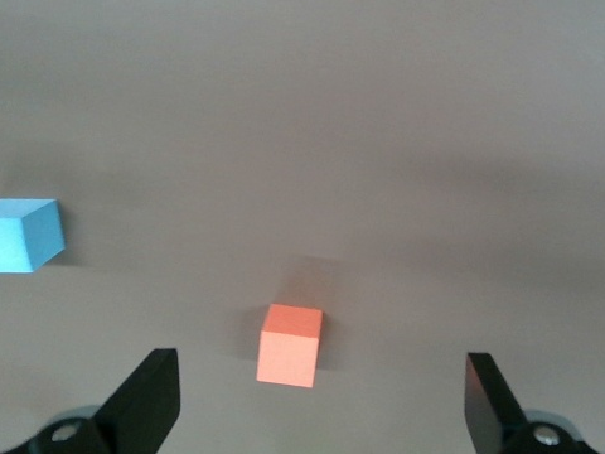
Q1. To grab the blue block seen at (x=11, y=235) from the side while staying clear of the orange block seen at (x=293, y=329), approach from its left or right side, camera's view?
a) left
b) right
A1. a

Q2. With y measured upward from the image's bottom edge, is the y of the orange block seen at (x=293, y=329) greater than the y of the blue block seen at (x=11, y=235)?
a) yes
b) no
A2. b

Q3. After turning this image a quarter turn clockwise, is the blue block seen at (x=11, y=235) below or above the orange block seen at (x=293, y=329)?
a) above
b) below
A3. a

